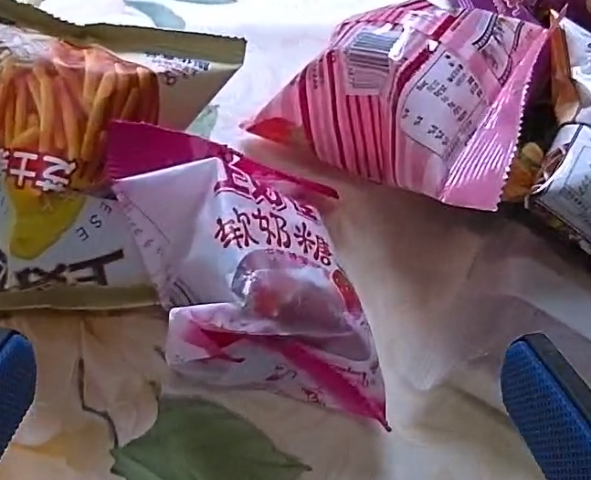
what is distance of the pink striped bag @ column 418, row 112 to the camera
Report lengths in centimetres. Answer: 18.8 centimetres
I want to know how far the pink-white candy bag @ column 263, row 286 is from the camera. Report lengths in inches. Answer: 6.6 inches
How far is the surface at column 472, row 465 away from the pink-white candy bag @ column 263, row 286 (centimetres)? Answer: 11.6 centimetres
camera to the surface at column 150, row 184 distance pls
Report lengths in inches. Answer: 6.8 inches
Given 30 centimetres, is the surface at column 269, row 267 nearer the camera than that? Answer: yes
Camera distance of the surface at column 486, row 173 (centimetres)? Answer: 17.9 centimetres
